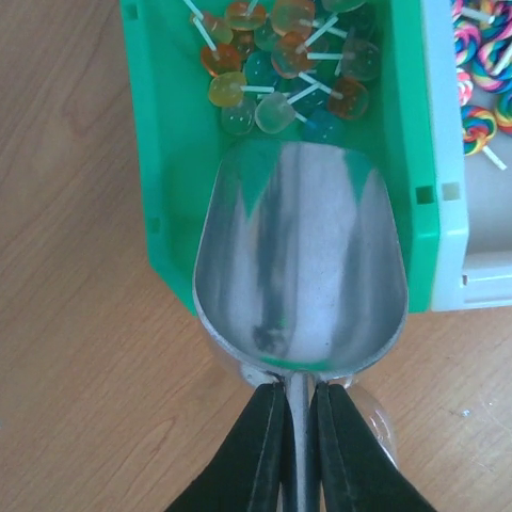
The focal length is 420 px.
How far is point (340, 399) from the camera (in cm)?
8.0
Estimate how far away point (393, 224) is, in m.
0.137
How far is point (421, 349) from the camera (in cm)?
24.3
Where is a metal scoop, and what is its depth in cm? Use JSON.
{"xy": [301, 285], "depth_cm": 12.3}
